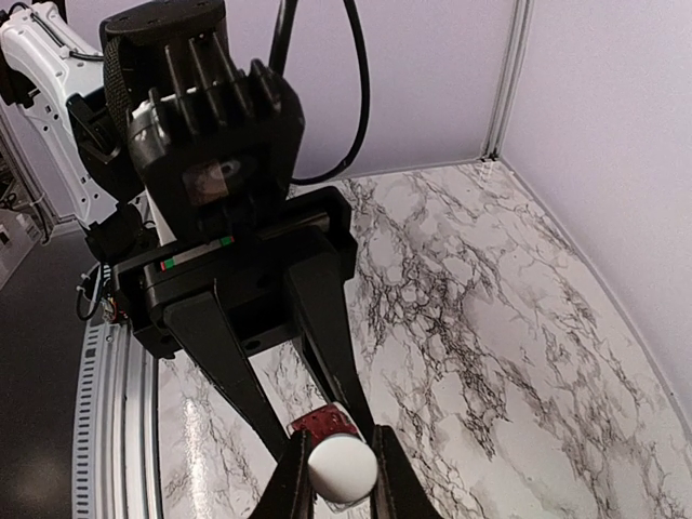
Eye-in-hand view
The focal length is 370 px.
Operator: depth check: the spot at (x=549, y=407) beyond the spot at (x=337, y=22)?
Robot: no
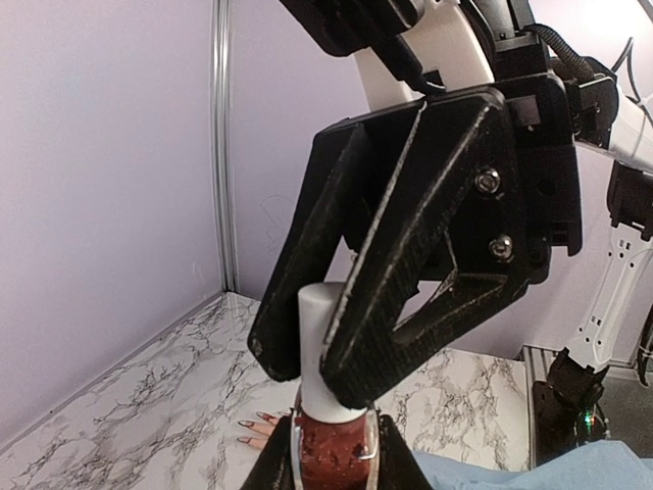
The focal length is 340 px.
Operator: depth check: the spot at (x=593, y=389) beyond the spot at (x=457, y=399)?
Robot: no
